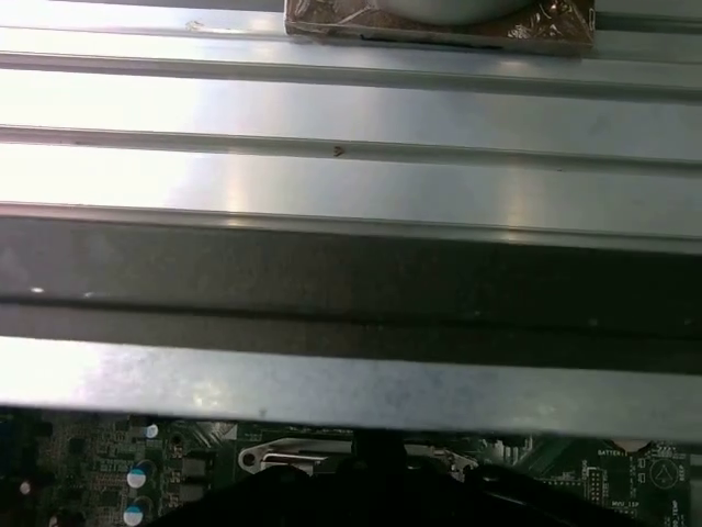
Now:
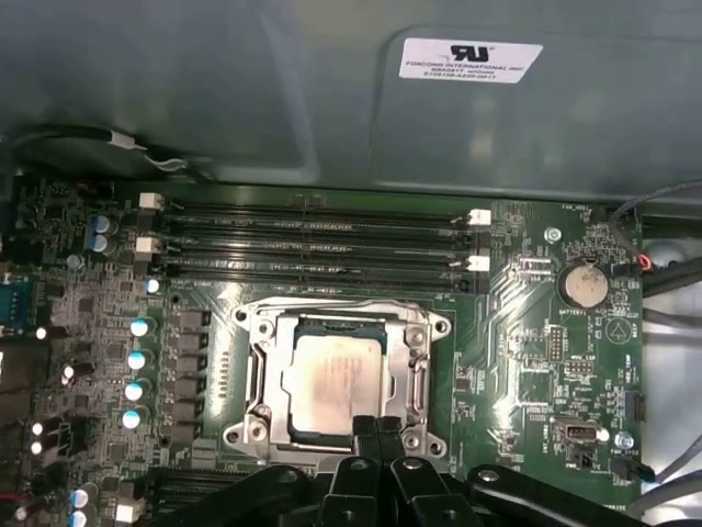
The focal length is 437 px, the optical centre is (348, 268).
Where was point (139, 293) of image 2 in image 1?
[136, 434]
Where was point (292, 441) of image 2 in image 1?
out of view
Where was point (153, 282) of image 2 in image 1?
[151, 428]
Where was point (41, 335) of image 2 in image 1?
[23, 489]
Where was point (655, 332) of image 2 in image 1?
[701, 466]
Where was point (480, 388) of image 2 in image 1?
out of view
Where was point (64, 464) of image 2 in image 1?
out of view
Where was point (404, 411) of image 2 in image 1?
out of view
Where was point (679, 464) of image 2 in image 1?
out of view
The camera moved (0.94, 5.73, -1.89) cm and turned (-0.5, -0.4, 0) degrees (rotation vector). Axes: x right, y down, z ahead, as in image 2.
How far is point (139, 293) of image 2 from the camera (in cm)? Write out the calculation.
In image 1: (136, 434)
Lens distortion: small
With the camera's turn undone = (136, 434) rotated by (0.5, 0.4, 0) degrees = (140, 429)
Disparity in y = 429 − 293 = 136 px
Pixels from centre = 429 − 268 = 161 px
Depth = (focal length × move down − pixels from centre × move ahead) ÷ disparity = (437 × 5.73 − 161 × (-1.89)) ÷ 136 = (2504.01 − (-304.29)) ÷ 136 = 2808.3 ÷ 136 = 20.6 cm
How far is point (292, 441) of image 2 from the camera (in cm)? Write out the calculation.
In image 1: out of view, so can't triangulate
Depth by eye ≈ 19.7 cm
